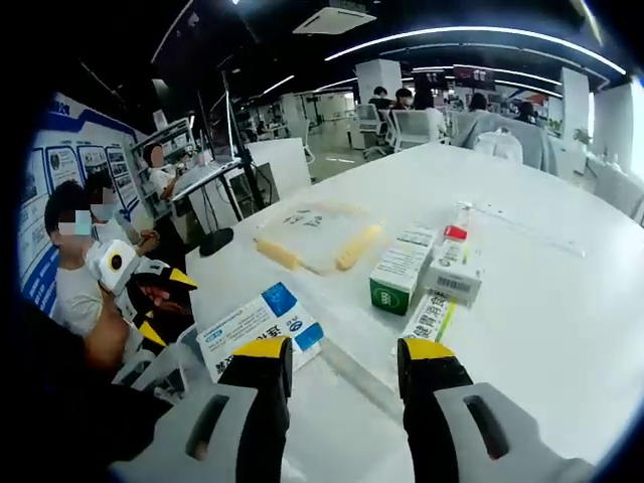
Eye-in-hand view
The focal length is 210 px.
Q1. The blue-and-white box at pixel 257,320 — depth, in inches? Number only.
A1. 7.7

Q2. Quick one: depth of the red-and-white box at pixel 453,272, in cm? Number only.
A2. 20.6

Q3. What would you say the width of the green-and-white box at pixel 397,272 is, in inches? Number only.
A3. 1.9

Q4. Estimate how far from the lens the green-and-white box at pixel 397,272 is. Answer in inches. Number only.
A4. 9.3

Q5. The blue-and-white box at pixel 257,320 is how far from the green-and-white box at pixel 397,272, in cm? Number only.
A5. 16.2

